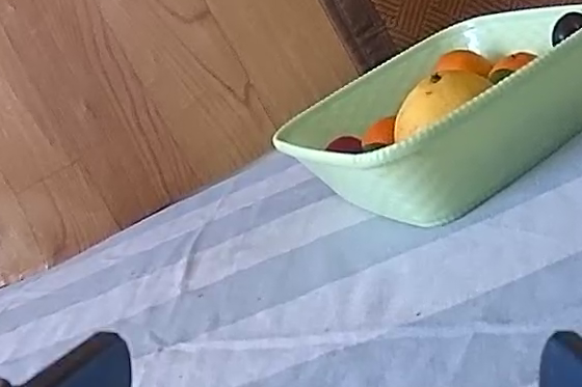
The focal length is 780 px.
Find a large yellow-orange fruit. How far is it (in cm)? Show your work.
Pixel: (444, 91)
Edge pixels: (395, 122), (474, 73)
Apparent size = √((474 - 395)² + (122 - 73)²) = 93 px
Physical size ≈ 4.8 cm
Distance from the camera = focal length × physical size / apparent size = 780 × 4.8 / 93 = 40.3 cm
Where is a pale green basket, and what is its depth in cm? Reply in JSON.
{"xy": [450, 166], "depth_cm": 36.9}
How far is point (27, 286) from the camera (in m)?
0.700
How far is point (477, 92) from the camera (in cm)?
38.7
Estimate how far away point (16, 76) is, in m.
0.691
